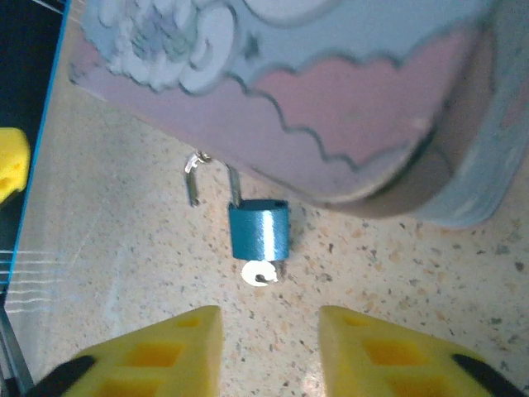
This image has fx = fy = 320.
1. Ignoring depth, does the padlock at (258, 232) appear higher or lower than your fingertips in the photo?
Higher.
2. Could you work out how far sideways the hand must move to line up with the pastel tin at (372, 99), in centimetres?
right by 1.3
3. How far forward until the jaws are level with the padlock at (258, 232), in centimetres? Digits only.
4.3
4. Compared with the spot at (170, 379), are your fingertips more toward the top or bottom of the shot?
Top.
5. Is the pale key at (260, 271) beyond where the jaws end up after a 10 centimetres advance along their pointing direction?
Nope.
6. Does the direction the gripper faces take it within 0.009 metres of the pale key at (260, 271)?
Nope.
